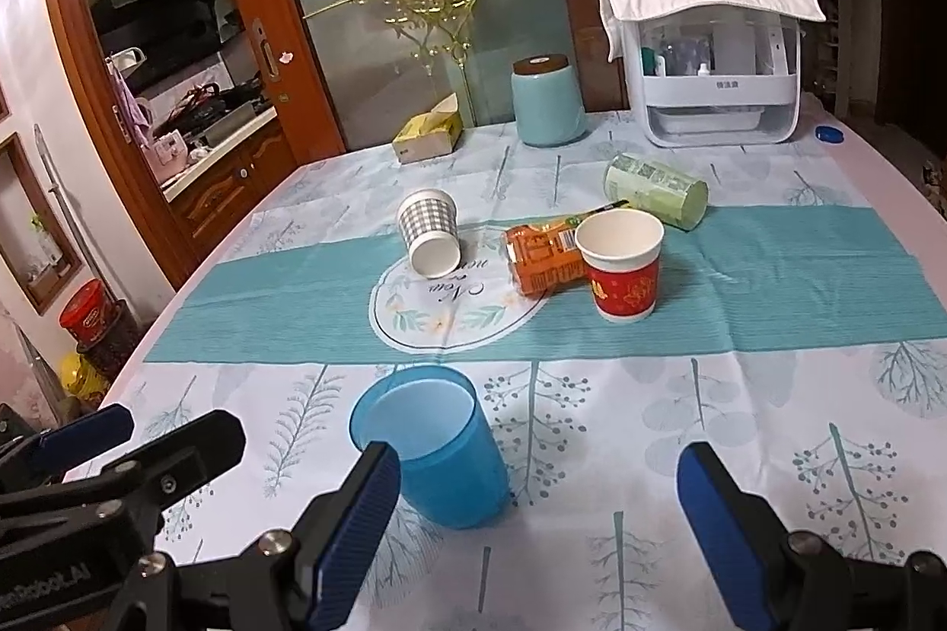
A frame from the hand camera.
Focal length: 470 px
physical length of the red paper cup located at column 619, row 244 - 0.093 meters.
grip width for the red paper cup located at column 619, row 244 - 0.057 meters.
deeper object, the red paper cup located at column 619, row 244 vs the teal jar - The teal jar.
